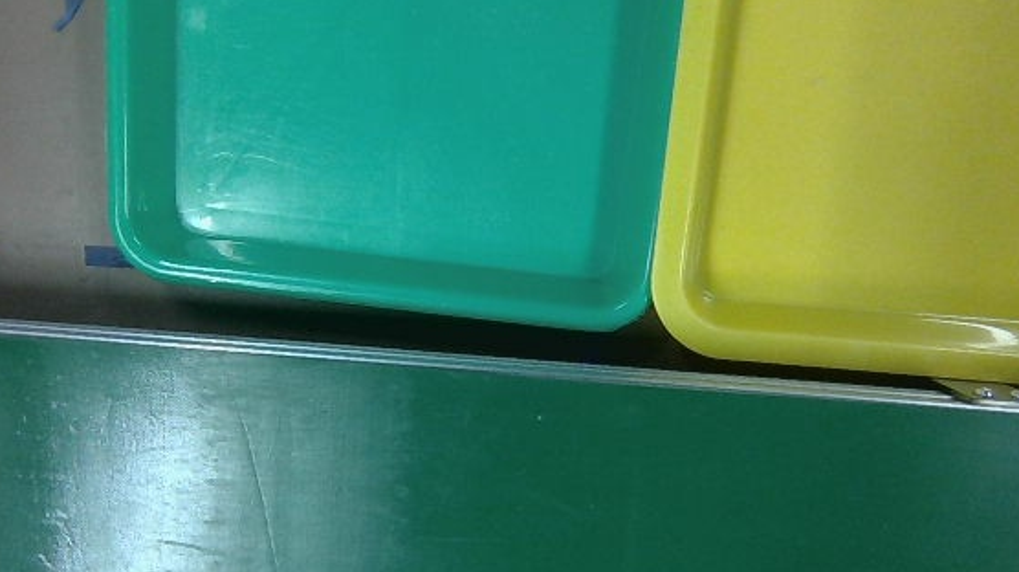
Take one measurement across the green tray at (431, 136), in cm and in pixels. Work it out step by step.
True size ≈ 24.4 cm
Edges: (110, 145), (664, 145)
Apparent size = 664 - 110 = 554 px
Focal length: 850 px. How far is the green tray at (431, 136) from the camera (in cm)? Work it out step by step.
Distance = focal length * true size / apparent size = 850 * 24.4 / 554 = 37.4 cm
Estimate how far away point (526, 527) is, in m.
0.366
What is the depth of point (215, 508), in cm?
36.9
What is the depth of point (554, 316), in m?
0.389
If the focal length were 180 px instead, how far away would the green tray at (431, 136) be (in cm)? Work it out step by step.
Distance = focal length * true size / apparent size = 180 * 24.4 / 554 = 7.9 cm
